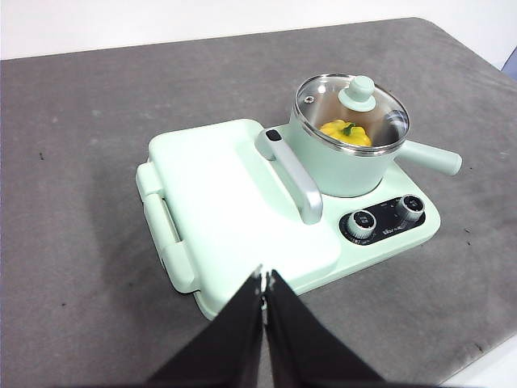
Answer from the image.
distance from camera to the lid at x=352, y=100 ... 0.465 metres
the lid at x=352, y=100 longest dimension ... 0.149 metres
